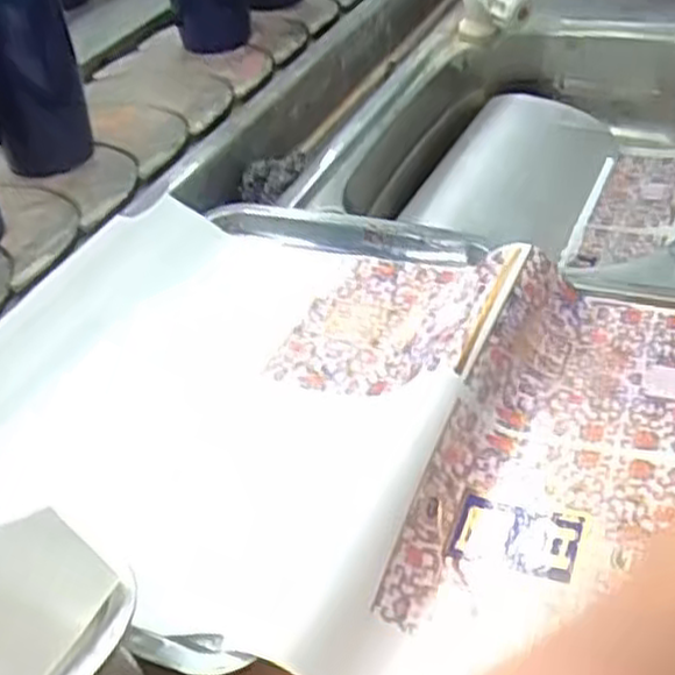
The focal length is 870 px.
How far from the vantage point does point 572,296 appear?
55.9cm

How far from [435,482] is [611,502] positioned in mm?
89

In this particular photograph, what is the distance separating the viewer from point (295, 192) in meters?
0.76

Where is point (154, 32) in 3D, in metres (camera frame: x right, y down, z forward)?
(-0.211, -0.353, 1.022)

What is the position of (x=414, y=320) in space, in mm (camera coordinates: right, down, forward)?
(51, -11, 567)

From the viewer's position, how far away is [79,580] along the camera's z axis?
1.151 feet

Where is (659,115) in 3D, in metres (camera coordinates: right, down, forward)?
(0.342, -0.235, 0.905)

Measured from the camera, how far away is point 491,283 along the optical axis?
1.765 feet

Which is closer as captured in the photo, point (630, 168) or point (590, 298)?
point (590, 298)

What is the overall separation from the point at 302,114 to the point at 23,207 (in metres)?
0.31

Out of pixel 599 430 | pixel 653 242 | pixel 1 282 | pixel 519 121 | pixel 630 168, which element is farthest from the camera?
pixel 519 121

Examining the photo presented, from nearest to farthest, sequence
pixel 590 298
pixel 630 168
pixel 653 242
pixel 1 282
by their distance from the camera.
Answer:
1. pixel 590 298
2. pixel 1 282
3. pixel 653 242
4. pixel 630 168

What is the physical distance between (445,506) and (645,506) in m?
0.10

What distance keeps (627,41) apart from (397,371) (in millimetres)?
573

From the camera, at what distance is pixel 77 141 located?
2.548 ft

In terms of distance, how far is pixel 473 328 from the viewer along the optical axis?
50.6 cm

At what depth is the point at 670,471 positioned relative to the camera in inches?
17.26

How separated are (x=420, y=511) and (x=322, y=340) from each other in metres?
0.17

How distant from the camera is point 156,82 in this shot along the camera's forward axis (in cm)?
91.8

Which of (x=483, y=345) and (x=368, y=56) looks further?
(x=368, y=56)

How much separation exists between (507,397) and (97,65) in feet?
2.13

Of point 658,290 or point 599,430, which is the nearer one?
point 599,430

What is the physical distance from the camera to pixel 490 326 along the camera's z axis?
50.5 centimetres
